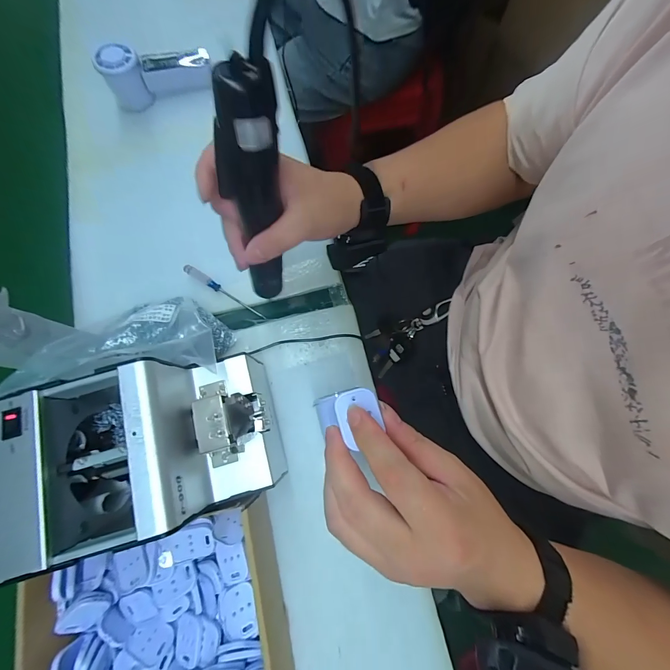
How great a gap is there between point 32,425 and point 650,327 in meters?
0.420

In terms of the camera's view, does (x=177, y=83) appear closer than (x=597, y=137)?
No

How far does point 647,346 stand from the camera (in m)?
0.196

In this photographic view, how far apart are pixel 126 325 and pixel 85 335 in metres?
0.039

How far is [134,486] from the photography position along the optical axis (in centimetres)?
21.4

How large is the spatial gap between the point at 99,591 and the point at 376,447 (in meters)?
0.308

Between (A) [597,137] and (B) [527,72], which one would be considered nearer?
(A) [597,137]

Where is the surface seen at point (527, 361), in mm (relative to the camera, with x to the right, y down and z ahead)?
(173, 24, 282)

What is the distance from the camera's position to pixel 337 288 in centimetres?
40.0

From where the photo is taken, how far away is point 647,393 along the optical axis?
0.650ft

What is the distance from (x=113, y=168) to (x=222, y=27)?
59.4 centimetres

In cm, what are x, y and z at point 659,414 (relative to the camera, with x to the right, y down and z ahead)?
(19.9, 4.9, 19.2)

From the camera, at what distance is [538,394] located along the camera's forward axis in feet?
0.917

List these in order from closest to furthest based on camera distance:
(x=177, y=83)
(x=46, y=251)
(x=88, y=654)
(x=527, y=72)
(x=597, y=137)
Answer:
(x=597, y=137) < (x=88, y=654) < (x=177, y=83) < (x=527, y=72) < (x=46, y=251)

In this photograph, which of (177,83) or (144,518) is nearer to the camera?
(144,518)

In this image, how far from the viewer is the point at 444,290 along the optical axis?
42.6 cm

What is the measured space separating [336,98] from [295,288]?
55.5cm

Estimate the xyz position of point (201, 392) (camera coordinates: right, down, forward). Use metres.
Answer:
(-0.125, 0.054, 0.293)

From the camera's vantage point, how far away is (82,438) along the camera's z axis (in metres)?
0.265

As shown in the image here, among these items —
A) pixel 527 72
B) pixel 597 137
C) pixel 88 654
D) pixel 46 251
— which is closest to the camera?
pixel 597 137

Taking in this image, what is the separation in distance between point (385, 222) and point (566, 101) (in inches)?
6.58

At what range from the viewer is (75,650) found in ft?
0.903

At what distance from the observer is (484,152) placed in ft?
1.056
